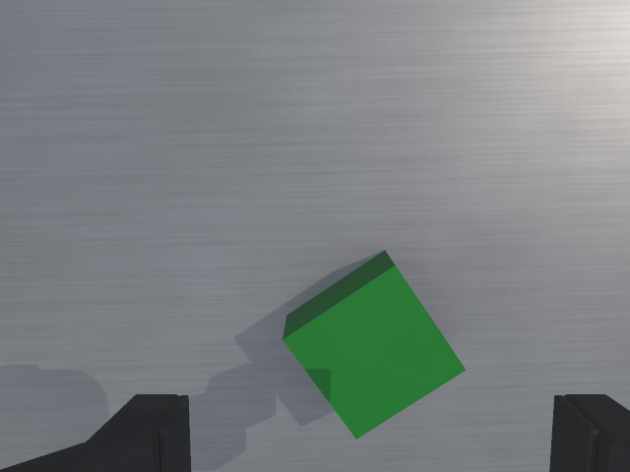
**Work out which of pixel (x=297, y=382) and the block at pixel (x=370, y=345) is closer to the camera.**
The block at pixel (x=370, y=345)

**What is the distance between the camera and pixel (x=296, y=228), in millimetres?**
196 millimetres

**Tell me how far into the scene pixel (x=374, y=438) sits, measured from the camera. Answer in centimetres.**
21.2 centimetres

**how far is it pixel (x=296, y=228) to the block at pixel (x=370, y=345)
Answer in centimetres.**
5.2 centimetres

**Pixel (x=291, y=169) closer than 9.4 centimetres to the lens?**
No

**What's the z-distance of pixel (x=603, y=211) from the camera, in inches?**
7.7 inches

